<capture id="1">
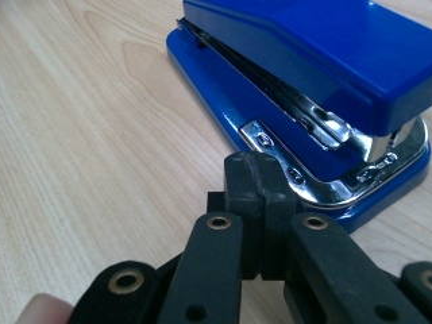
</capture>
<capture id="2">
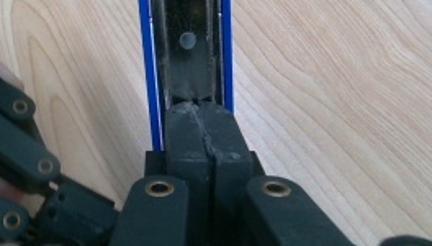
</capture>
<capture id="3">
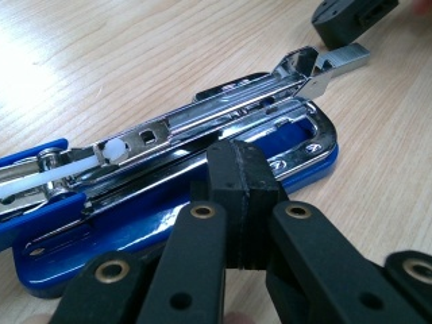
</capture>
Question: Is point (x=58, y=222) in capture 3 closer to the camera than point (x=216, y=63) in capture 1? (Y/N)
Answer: Y

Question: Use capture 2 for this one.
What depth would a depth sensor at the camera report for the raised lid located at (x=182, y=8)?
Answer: 9.5 cm

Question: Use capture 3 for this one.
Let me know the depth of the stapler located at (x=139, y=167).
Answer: 9.7 cm

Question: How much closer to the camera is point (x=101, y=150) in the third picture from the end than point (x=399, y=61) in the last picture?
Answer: 3.7 cm

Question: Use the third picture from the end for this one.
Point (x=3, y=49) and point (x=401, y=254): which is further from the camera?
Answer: point (x=3, y=49)

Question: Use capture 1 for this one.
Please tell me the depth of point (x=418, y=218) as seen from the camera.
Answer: 9.5 cm

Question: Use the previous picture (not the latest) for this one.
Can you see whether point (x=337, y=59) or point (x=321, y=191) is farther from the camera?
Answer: point (x=337, y=59)

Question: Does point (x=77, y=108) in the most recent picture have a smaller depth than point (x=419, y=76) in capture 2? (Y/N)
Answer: Y

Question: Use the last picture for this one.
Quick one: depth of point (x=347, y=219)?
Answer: 12.0 cm

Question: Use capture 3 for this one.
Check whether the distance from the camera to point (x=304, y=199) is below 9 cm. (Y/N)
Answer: N

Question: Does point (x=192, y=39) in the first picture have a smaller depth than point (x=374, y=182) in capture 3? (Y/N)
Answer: N

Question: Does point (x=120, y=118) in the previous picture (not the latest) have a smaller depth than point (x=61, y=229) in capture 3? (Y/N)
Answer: N

